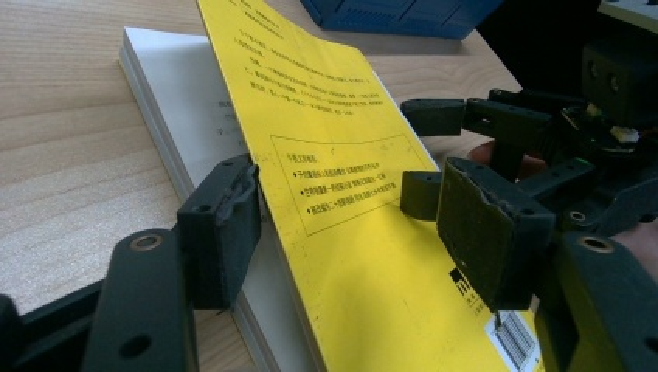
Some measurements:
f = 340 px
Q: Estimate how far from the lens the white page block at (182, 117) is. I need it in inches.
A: The distance between the camera and the white page block at (182, 117) comes out to 5.0 in.
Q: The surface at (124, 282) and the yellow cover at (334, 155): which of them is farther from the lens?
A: Between the surface at (124, 282) and the yellow cover at (334, 155), the more distant from the lens is the yellow cover at (334, 155).
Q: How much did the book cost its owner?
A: The photo can't tell.
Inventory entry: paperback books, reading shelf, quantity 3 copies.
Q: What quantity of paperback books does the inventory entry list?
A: The entry lists 3 copies.
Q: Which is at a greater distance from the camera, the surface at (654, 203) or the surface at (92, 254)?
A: Comparing the surface at (654, 203) with the surface at (92, 254), the object at greater depth is the surface at (654, 203).
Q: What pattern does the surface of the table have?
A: Wood grain
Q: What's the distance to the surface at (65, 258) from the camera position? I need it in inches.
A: The camera sees the surface at (65, 258) at a depth of 3.9 in.
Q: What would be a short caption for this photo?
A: Gripper jaws around a book
